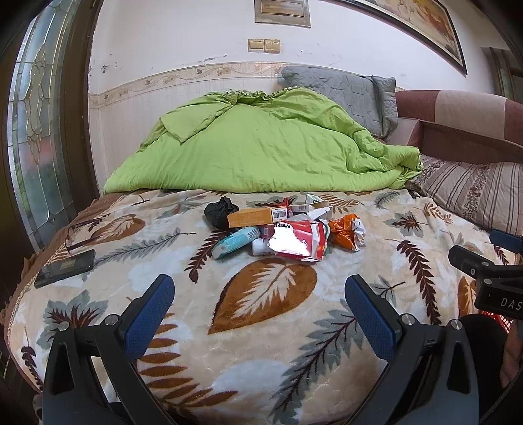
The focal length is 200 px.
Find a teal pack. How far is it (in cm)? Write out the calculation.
Location: (234, 242)
Edge pixels: (211, 253), (259, 228)
Size in pixels = sqrt((259 - 211)^2 + (253 - 228)^2) = 54 px
True size ≈ 8.7 cm
Distance = focal length * true size / size in pixels = 200 * 8.7 / 54 = 32.2 cm
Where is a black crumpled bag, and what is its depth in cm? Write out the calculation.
Location: (221, 211)
Edge pixels: (212, 226), (228, 197)
Size in pixels = sqrt((228 - 212)^2 + (226 - 197)^2) = 33 px
True size ≈ 6.8 cm
Distance = focal length * true size / size in pixels = 200 * 6.8 / 33 = 41.2 cm
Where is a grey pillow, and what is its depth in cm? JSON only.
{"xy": [353, 95], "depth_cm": 82.1}
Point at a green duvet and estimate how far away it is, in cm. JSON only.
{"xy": [261, 147], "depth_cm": 69.2}
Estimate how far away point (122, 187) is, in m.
0.591
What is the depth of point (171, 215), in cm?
47.5
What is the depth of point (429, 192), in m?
0.560
